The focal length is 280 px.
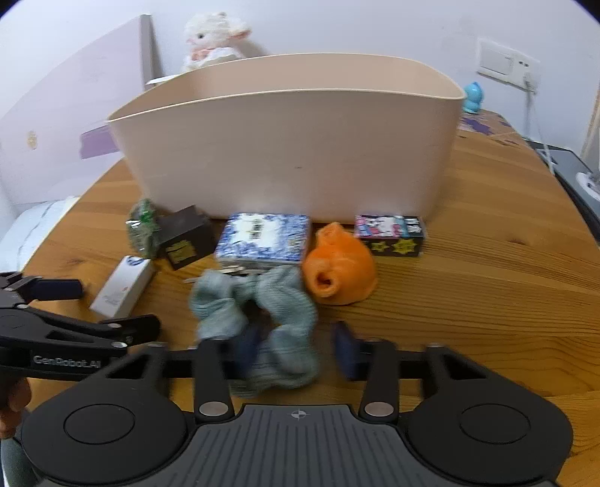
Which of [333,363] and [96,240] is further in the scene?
[96,240]

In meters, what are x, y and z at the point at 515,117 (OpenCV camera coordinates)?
(0.514, -0.346, 0.448)

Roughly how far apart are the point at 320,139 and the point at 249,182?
0.204ft

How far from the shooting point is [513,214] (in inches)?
8.98

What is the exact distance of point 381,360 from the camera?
0.270 ft

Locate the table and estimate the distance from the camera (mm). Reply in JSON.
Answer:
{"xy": [488, 300], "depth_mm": 169}

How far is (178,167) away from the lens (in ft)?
0.619

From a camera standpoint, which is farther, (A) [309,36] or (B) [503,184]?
(A) [309,36]

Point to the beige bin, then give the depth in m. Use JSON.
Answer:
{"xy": [293, 150], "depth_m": 0.165}

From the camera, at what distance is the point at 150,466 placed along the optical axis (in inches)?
1.40

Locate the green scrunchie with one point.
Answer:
(259, 322)

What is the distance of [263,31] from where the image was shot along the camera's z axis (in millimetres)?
458

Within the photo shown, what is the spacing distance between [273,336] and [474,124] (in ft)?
1.677

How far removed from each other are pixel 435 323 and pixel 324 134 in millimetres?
137

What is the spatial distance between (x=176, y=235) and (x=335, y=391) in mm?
152

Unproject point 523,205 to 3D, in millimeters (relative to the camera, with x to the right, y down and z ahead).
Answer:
(253, -65, 237)

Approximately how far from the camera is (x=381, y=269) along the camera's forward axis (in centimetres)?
19.6

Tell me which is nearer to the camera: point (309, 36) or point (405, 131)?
point (405, 131)

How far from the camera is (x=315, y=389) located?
0.474 feet

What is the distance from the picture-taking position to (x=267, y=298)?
131 millimetres
